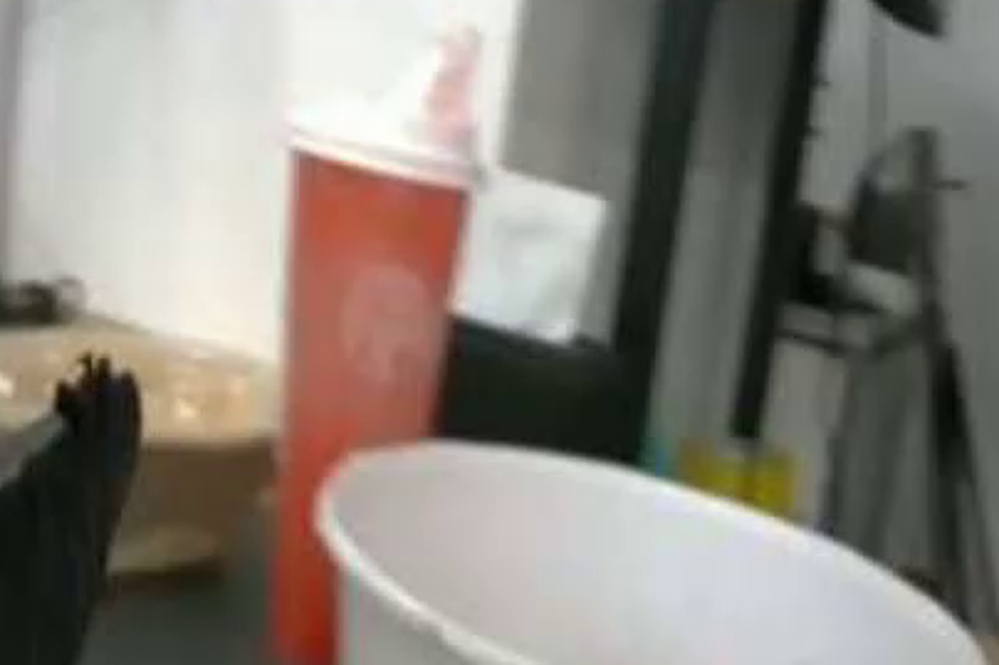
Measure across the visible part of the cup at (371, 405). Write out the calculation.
Physical size ≈ 6.3 cm
Edges: (285, 401), (434, 408)
Size in the image = sqrt((434 - 285)^2 + (408 - 401)^2) = 149 px
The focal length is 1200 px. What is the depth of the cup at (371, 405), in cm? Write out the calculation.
Distance = focal length * physical size / size in the image = 1200 * 6.3 / 149 = 50.7 cm
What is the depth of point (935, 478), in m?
2.659
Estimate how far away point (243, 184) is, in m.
1.063
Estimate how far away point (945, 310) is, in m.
2.662
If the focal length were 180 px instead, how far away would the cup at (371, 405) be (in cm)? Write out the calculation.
Distance = focal length * physical size / size in the image = 180 * 6.3 / 149 = 7.6 cm
